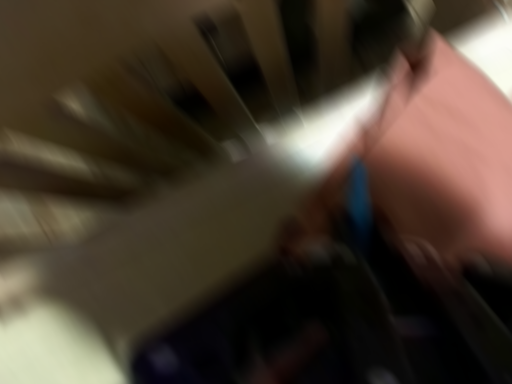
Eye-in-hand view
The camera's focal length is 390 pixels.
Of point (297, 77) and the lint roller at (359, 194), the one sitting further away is point (297, 77).
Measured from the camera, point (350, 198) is 157 millimetres away.
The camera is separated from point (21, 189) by 265 millimetres.
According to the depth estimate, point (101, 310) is 253 millimetres from the camera.
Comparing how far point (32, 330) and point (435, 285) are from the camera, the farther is point (32, 330).
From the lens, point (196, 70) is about 250 millimetres away.
